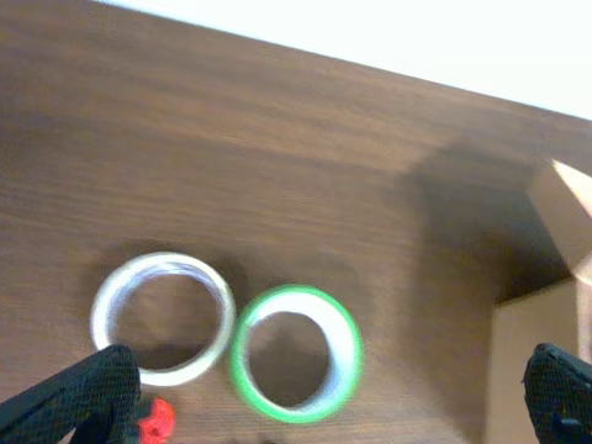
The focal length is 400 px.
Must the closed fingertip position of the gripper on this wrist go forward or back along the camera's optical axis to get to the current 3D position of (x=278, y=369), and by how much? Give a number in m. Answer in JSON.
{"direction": "forward", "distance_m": 0.220}

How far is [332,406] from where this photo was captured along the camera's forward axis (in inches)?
10.27

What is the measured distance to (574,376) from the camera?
0.237ft

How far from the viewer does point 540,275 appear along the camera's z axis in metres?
0.407

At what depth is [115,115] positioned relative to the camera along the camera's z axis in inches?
15.06

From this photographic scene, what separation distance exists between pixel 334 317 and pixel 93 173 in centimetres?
23.6

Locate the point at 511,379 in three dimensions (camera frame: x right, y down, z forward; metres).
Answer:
(0.185, 0.135, 0.325)

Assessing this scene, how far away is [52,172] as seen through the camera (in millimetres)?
348

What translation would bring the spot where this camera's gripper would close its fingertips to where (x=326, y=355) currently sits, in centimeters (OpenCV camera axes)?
(1.7, 7.5, 23.1)

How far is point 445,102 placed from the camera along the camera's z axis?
490 mm

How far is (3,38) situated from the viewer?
39.3 cm

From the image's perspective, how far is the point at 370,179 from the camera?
41.4 cm

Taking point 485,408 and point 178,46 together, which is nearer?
point 485,408

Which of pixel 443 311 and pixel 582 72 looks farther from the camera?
pixel 582 72

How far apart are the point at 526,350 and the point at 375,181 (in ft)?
0.689

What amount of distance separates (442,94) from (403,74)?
0.181 ft

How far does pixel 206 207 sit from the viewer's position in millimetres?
362

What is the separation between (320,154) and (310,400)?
23.3cm

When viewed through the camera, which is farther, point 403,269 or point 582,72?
point 582,72

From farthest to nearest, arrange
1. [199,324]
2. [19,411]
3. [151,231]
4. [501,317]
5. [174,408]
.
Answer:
[501,317]
[151,231]
[199,324]
[174,408]
[19,411]

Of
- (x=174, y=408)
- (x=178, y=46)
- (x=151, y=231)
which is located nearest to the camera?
(x=174, y=408)

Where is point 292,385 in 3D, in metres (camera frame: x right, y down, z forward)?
(-0.002, 0.127, 0.311)

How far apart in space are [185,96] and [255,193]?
12.4 cm

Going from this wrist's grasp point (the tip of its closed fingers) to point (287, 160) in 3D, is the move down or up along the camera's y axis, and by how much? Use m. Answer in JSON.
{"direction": "up", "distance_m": 0.095}

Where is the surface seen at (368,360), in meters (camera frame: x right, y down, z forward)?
(0.061, 0.117, 0.332)

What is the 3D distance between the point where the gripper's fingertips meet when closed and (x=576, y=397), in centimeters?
5.1

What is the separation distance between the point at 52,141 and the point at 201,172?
4.88 inches
